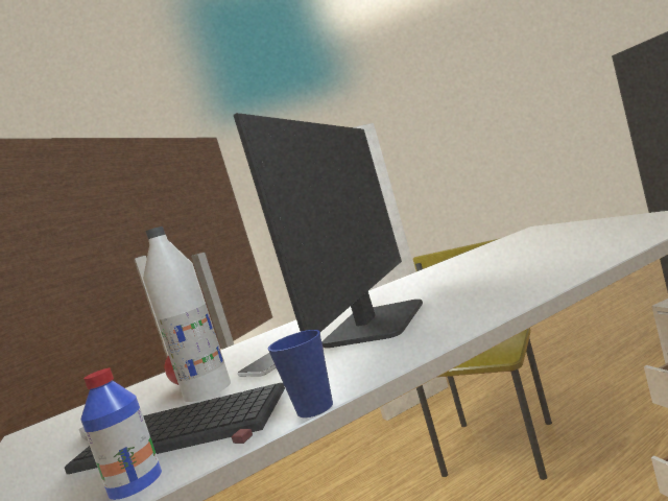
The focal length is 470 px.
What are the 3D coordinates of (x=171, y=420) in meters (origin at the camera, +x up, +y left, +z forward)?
(-0.258, 0.247, 0.715)

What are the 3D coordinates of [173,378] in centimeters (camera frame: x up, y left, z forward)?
(-24.8, 31.1, 91.3)

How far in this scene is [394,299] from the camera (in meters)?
1.155

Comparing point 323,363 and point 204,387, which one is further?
point 204,387

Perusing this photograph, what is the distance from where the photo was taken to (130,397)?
57.4 centimetres

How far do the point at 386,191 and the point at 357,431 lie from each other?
1307mm

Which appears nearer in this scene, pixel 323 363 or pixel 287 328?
pixel 323 363

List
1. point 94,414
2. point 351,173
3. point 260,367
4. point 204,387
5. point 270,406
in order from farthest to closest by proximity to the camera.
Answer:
point 351,173 → point 260,367 → point 204,387 → point 270,406 → point 94,414

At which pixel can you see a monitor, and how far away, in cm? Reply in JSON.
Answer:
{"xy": [326, 224], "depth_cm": 86.3}

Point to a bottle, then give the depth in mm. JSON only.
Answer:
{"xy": [118, 436], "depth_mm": 548}

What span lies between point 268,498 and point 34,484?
1.678m

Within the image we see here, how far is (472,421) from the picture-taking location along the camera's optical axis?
2.280 metres

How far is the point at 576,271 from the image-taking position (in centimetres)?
92.2

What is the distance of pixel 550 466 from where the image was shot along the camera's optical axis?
1.797 meters

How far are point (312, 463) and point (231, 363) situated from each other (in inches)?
61.17

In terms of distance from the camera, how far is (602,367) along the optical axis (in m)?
2.417

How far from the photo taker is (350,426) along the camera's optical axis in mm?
2600

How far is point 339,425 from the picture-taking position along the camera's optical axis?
629 millimetres

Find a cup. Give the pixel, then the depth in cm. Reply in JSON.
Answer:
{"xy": [303, 372], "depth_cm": 60.7}

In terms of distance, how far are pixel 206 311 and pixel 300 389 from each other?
1.025ft
